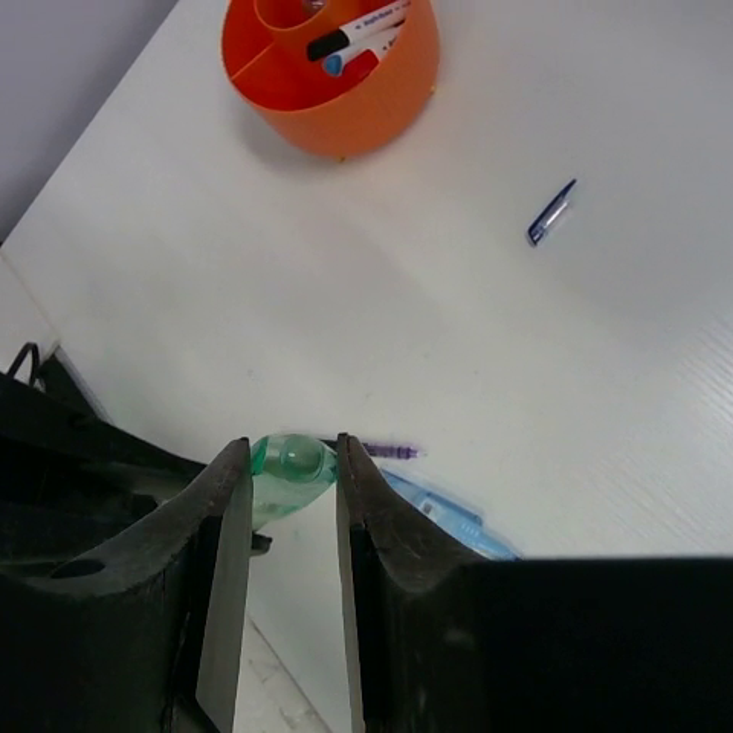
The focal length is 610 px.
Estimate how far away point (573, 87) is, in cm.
41.9
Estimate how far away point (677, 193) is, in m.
0.383
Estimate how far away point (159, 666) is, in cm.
6.2
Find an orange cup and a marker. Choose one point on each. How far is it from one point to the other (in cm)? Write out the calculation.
Orange cup: pixel (336, 118), depth ≈ 41.0 cm
Marker: pixel (356, 31), depth ≈ 38.9 cm
Gap across the image ≈ 5.0 cm
Depth gap = 41.0 - 38.9 = 2.1 cm
Total distance = sqrt(gap across the image^2 + depth gap^2) = sqrt(5.0^2 + 2.1^2) = 5.4 cm
